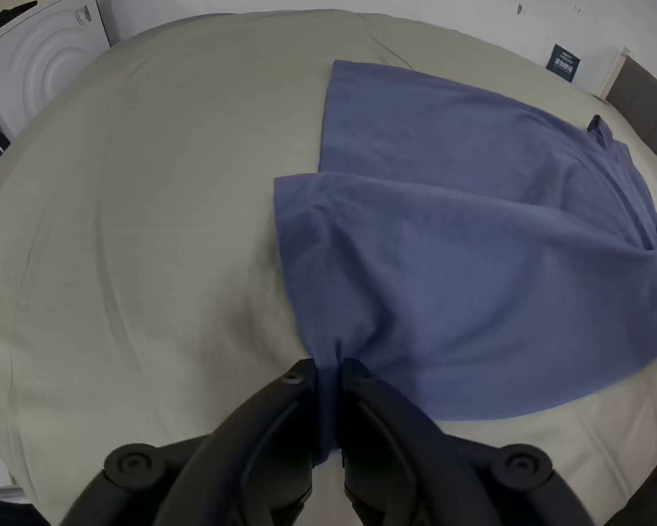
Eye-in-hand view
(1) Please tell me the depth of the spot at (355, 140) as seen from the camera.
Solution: about 19.4 centimetres
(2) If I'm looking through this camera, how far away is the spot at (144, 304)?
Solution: about 12.7 centimetres
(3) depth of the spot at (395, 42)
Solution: about 33.7 centimetres
